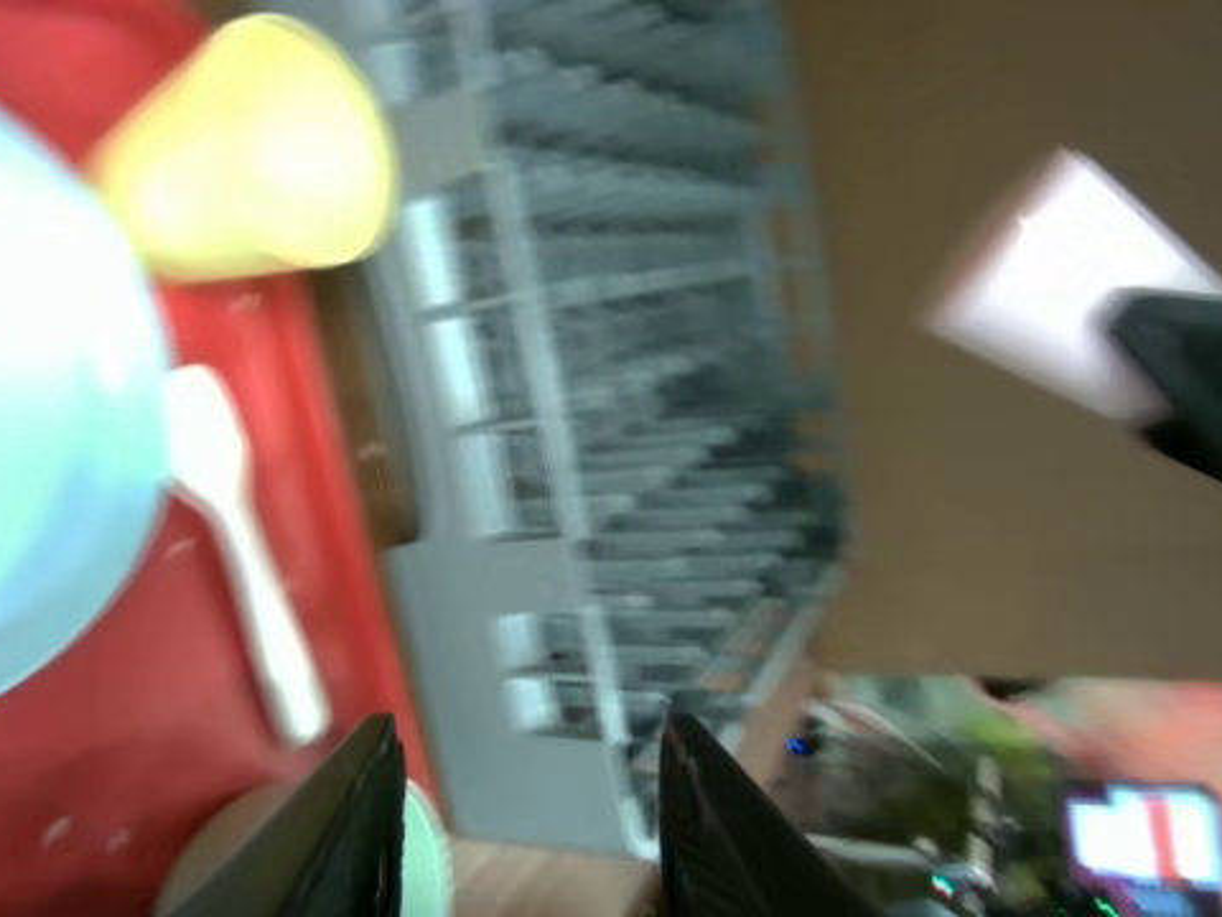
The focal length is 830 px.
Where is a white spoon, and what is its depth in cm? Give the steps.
Location: (207, 429)
Endpoints: (181, 367), (296, 745)
Span in pixels = √((296 − 181)² + (745 − 367)²) = 395 px
Physical span ≈ 15.4 cm
Depth = focal length × physical span ÷ span in pixels = 830 × 15.4 ÷ 395 = 32.4 cm
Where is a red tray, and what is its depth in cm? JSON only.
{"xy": [31, 811], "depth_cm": 25.3}
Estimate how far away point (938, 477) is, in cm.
86.8
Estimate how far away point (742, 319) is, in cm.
70.1
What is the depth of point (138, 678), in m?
0.28
